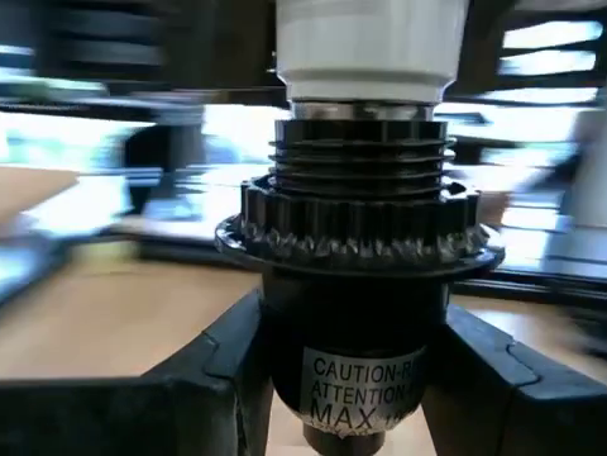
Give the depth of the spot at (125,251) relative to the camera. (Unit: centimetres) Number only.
63.9

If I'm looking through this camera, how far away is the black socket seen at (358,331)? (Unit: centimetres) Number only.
7.3

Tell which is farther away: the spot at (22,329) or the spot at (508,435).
spot at (22,329)

